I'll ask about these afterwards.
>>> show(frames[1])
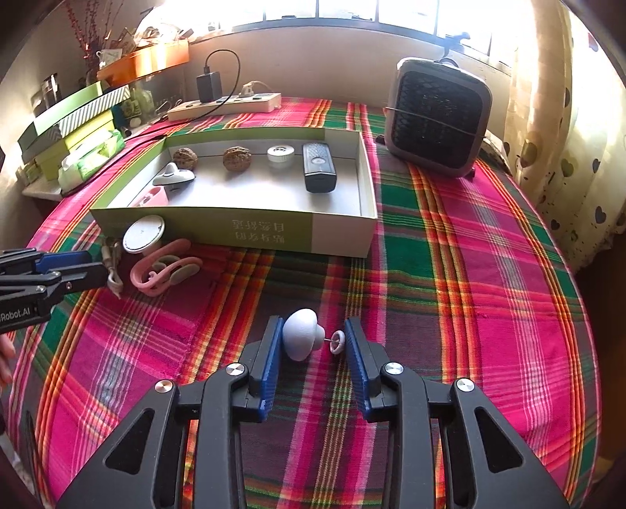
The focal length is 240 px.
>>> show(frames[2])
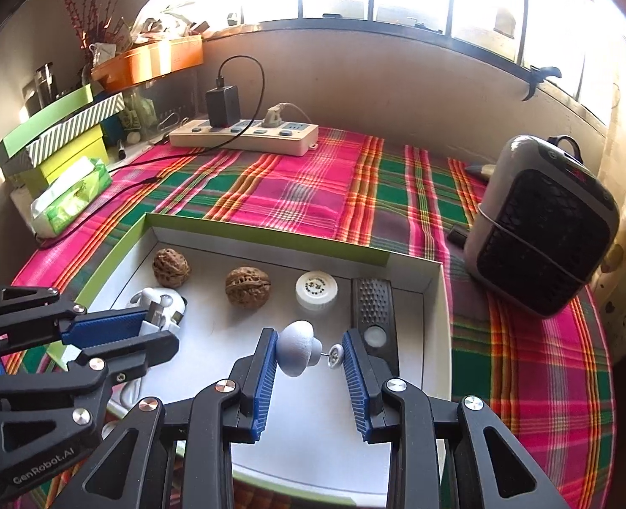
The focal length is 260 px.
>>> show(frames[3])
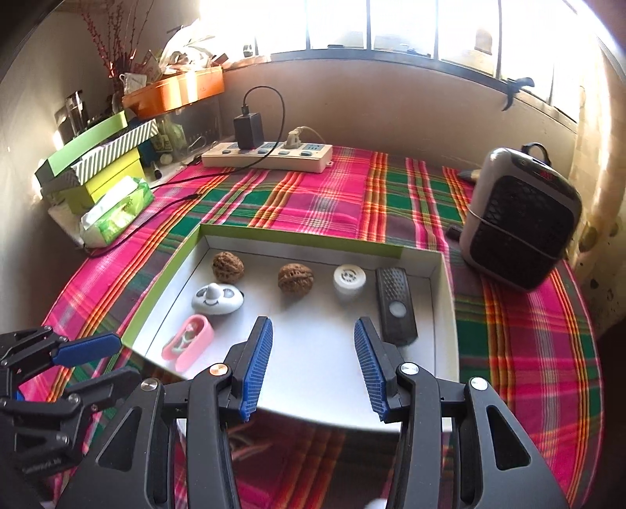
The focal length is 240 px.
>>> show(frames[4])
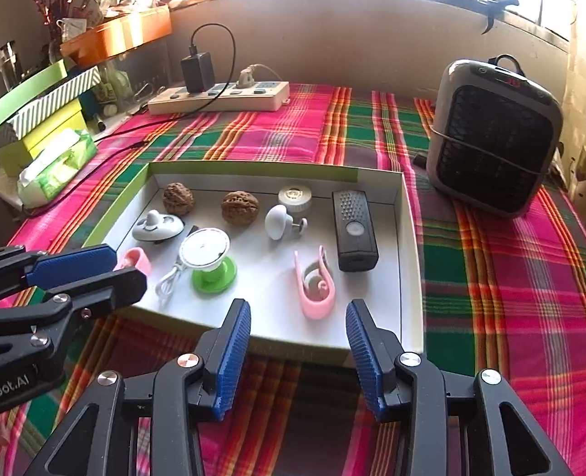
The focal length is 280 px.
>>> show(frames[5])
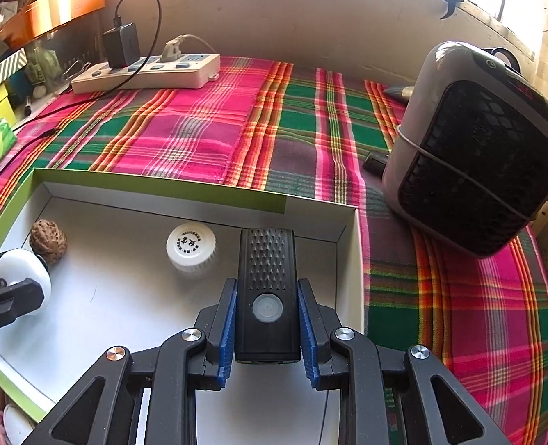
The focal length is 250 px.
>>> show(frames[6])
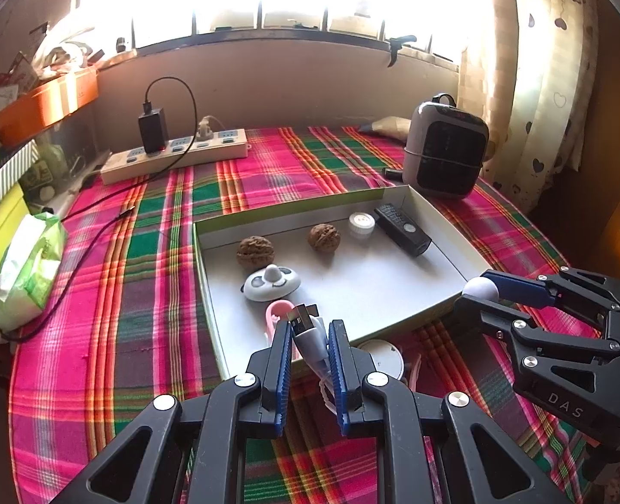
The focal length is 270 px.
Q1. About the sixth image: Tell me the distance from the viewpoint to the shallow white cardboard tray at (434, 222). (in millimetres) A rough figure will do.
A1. ~269 millimeters

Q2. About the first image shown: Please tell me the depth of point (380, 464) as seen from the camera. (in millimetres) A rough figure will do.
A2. ~83 millimeters

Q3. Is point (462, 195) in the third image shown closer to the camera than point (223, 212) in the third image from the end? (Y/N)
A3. N

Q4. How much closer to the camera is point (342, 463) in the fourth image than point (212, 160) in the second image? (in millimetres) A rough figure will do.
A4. 223 millimeters

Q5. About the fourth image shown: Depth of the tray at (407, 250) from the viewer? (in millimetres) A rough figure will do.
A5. ~175 millimeters

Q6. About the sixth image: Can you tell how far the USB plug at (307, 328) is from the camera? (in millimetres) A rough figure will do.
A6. ~112 millimeters

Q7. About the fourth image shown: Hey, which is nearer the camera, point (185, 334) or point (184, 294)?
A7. point (185, 334)

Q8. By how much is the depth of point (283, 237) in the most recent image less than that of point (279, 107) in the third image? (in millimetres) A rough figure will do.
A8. 229 millimeters

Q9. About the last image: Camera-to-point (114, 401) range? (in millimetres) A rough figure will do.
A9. ~133 millimeters

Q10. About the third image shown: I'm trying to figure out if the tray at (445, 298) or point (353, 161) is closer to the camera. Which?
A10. the tray at (445, 298)

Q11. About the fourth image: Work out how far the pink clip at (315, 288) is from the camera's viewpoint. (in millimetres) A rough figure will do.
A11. ~174 millimeters

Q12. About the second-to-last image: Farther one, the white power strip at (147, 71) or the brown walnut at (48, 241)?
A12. the white power strip

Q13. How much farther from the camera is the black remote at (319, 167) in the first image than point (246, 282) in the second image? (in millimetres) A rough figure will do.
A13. 35 millimeters

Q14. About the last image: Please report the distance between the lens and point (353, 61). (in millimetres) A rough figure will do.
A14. ~489 millimeters

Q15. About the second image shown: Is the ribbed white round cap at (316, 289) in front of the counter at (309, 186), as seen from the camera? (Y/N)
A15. Y

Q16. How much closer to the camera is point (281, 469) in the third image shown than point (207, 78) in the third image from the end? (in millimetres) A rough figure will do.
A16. 292 millimeters

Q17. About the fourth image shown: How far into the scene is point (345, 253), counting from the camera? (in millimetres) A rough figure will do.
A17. ~177 millimeters

